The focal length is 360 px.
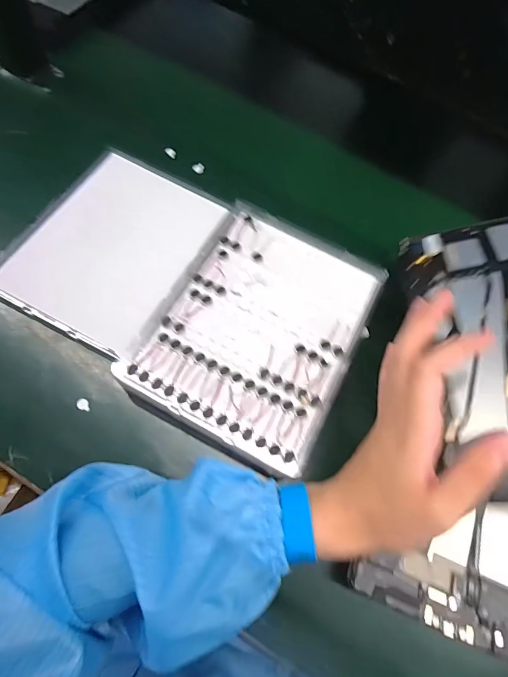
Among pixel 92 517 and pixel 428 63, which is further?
pixel 428 63

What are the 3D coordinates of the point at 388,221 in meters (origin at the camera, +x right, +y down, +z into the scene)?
(0.177, -0.154, 0.480)

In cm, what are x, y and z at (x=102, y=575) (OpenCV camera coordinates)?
(-9.5, 14.8, 22.8)

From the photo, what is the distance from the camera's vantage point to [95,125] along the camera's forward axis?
0.480 m

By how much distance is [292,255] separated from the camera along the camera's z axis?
14.19 inches

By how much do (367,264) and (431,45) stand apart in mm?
415

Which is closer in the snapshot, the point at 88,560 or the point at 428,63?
the point at 88,560

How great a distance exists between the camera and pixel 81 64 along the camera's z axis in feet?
1.559

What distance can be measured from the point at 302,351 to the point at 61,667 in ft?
0.863

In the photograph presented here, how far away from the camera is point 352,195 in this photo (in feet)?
1.579

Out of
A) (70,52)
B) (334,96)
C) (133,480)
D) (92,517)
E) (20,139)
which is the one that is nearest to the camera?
(92,517)

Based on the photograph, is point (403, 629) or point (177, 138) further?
point (177, 138)

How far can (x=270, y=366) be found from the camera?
31.4 centimetres

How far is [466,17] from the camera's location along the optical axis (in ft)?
1.620

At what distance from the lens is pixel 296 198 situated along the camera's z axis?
474mm

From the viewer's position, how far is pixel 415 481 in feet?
0.690

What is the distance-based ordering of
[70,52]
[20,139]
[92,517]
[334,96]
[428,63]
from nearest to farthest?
[92,517]
[20,139]
[70,52]
[428,63]
[334,96]

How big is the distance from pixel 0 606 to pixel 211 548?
12.8 centimetres

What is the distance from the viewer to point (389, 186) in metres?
0.480

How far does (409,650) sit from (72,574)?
0.250 metres

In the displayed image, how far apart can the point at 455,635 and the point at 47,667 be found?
0.882 ft

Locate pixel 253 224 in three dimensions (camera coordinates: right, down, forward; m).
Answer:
(0.000, -0.115, 0.370)

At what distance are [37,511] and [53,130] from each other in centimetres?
43.7
